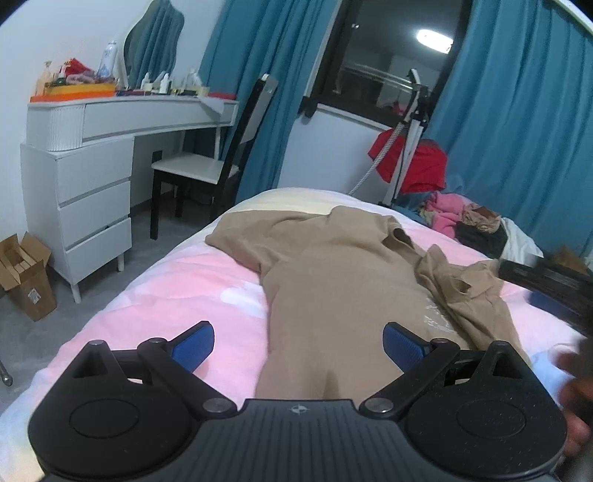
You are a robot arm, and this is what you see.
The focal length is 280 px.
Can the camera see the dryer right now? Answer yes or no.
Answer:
no
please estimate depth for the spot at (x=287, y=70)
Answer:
roughly 1347 millimetres
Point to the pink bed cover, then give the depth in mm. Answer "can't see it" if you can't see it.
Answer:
(x=178, y=281), 281 millimetres
